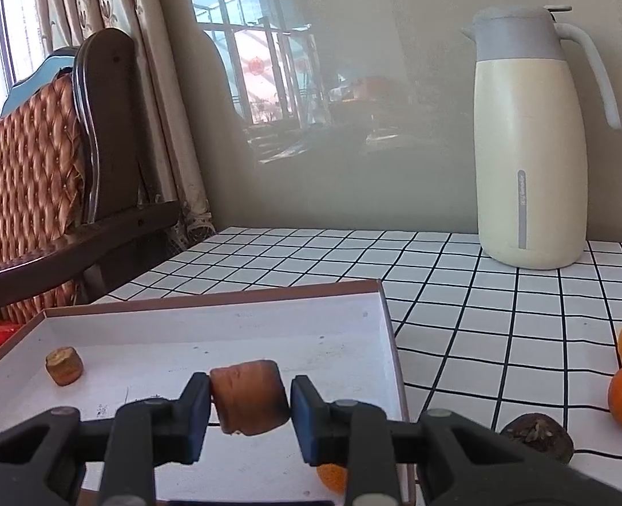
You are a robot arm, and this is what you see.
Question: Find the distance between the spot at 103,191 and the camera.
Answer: Roughly 24.4 inches.

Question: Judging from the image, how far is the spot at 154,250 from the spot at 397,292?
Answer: Roughly 18.1 inches.

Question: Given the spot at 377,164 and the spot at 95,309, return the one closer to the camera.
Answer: The spot at 95,309.

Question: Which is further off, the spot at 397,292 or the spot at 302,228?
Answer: The spot at 302,228.

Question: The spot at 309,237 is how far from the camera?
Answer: Roughly 23.9 inches.

